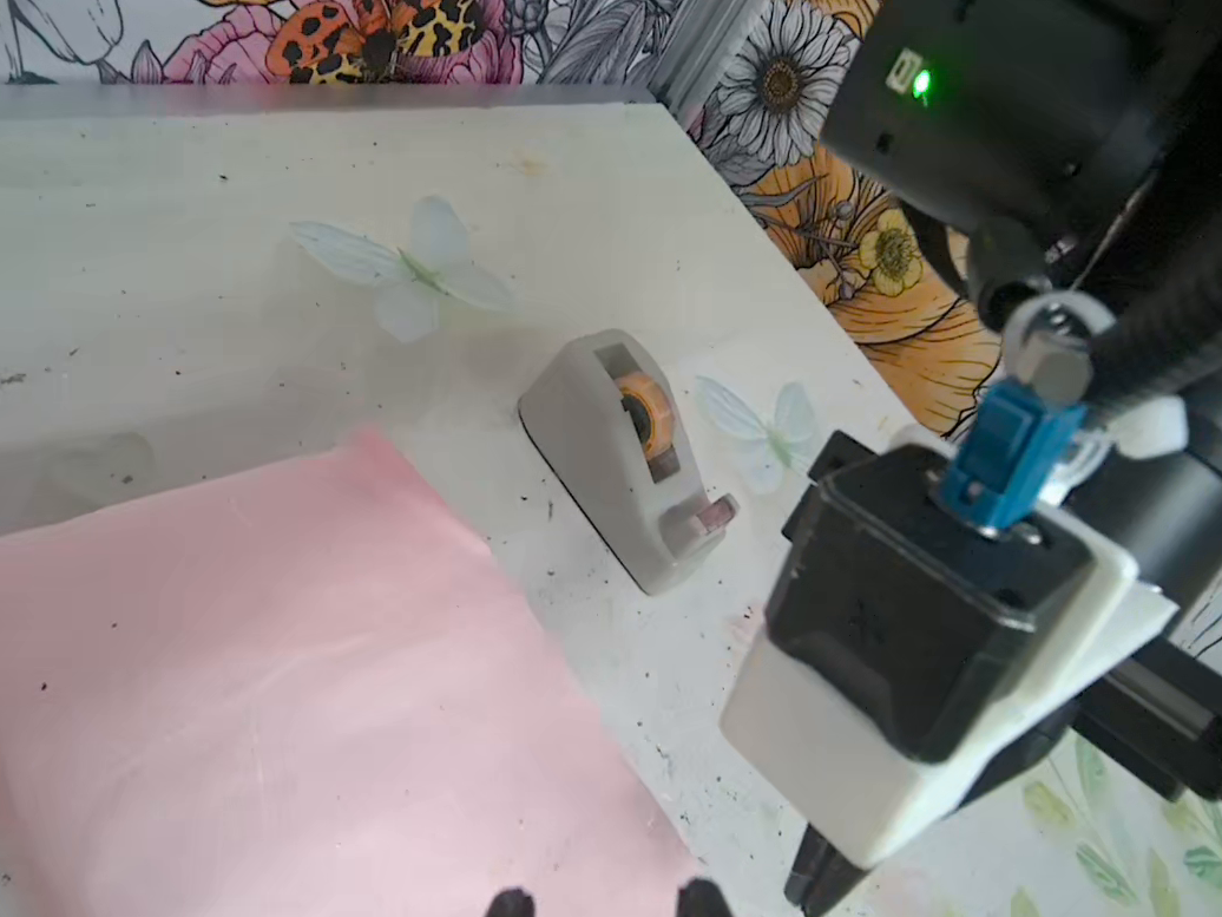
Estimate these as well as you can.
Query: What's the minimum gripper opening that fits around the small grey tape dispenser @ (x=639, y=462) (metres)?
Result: 0.064 metres
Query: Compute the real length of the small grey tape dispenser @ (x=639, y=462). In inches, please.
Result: 4.5 inches
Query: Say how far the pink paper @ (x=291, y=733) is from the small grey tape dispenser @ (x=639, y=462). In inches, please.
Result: 8.4 inches
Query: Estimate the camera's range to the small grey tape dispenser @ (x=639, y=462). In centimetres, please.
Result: 38.1 centimetres
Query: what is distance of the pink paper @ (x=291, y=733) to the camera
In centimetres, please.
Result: 20.1 centimetres
